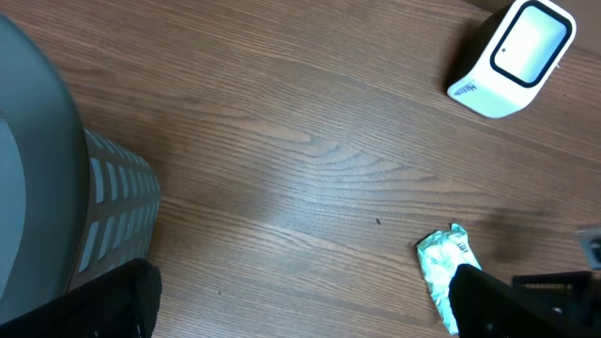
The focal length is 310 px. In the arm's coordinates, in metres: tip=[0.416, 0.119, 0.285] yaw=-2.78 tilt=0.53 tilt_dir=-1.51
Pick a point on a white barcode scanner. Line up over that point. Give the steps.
White barcode scanner: at (524, 37)
Spot straight below the gripper: (261, 207)
Error right in the image ≈ 0.302 m
Error up in the image ≈ 0.204 m
Image right, in the arm's axes = (cos(yaw), sin(yaw)) = (cos(-2.78), sin(-2.78)) = (-0.935, -0.354)
Image up, in the arm's axes = (-sin(yaw), cos(yaw)) = (0.354, -0.935)
Move = error right · image right + error up · image up = 0.302 · (-0.935, -0.354) + 0.204 · (0.354, -0.935) = (-0.210, -0.298) m
Target = tip + move = (0.416, 0.119) + (-0.210, -0.298) = (0.206, -0.179) m
Length of the move = √((-0.210)² + (-0.298)²) = 0.365 m
Lined up already (within 0.02 m)? 0.365 ≥ 0.02, so no
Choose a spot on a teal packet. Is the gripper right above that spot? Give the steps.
Teal packet: at (445, 253)
Spot straight below the gripper: (261, 207)
Error right in the image ≈ 0.235 m
Error up in the image ≈ -0.059 m
Image right, in the arm's axes = (cos(yaw), sin(yaw)) = (cos(-2.78), sin(-2.78)) = (-0.935, -0.354)
Image up, in the arm's axes = (-sin(yaw), cos(yaw)) = (0.354, -0.935)
Move = error right · image right + error up · image up = 0.235 · (-0.935, -0.354) + (-0.059) · (0.354, -0.935) = (-0.241, -0.028) m
Target = tip + move = (0.416, 0.119) + (-0.241, -0.028) = (0.175, 0.091) m
Length of the move = √((-0.241)² + (-0.028)²) = 0.243 m
Lined up (within 0.02 m)? 0.243 ≥ 0.02, so no
